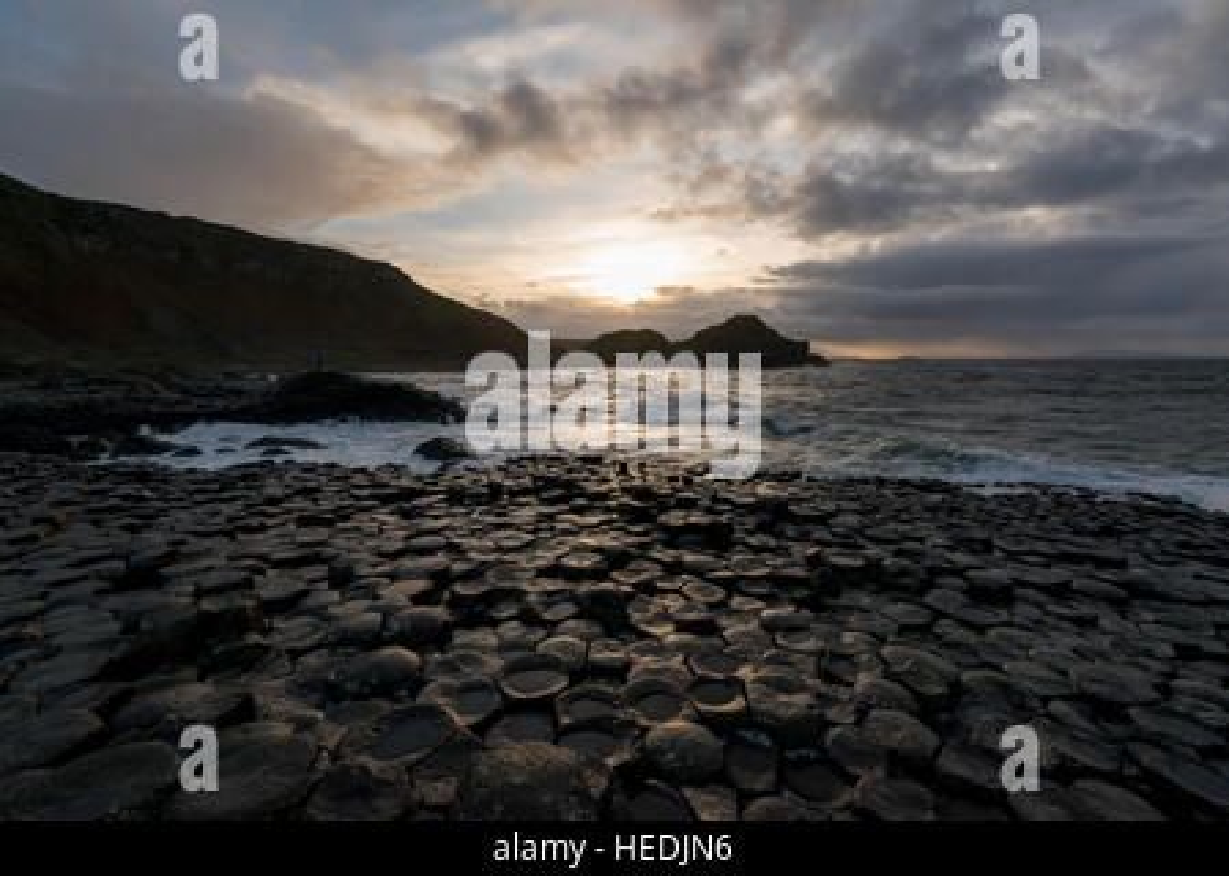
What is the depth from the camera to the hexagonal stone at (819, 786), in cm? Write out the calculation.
Edges: (786, 766), (846, 802)
Physical size across the line of sight ~ 35.0 cm
Size in the image = sqrt((846 - 786)**2 + (802 - 766)**2) = 70 px
Focal length ~ 520 px
Distance from the camera = focal length * physical size / size in the image = 520 * 35.0 / 70 = 260.0 cm
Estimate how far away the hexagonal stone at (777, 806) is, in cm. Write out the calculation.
Edges: (742, 812), (814, 812)
Physical size across the line of sight ~ 33.4 cm
Size in the image = 814 - 742 = 72 px
Distance from the camera = focal length * physical size / size in the image = 520 * 33.4 / 72 = 241.2 cm
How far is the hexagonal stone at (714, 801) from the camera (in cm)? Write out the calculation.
Edges: (683, 795), (736, 795)
Physical size across the line of sight ~ 25.0 cm
Size in the image = 736 - 683 = 53 px
Distance from the camera = focal length * physical size / size in the image = 520 * 25.0 / 53 = 245.3 cm
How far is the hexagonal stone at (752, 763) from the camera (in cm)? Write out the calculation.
Edges: (752, 742), (752, 793)
Physical size across the line of sight ~ 26.3 cm
Size in the image = 793 - 742 = 51 px
Distance from the camera = focal length * physical size / size in the image = 520 * 26.3 / 51 = 268.2 cm
